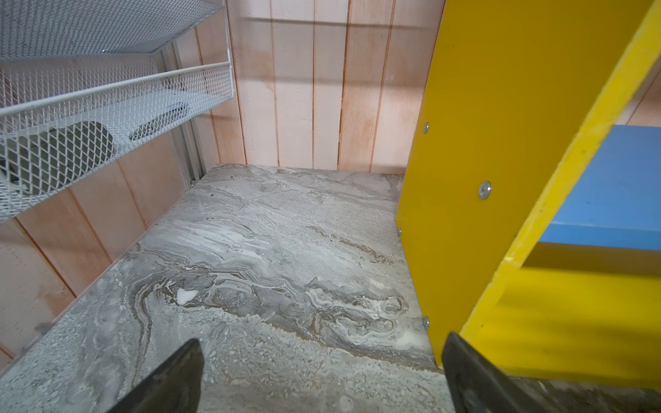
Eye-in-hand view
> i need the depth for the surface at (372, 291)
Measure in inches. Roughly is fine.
10 inches
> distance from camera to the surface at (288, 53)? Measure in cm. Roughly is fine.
39 centimetres
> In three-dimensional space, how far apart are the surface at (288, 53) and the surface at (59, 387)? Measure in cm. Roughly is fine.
44 centimetres
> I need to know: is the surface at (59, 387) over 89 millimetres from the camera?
Yes
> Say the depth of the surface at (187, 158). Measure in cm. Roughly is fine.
46 centimetres
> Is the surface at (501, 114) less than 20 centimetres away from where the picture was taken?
Yes
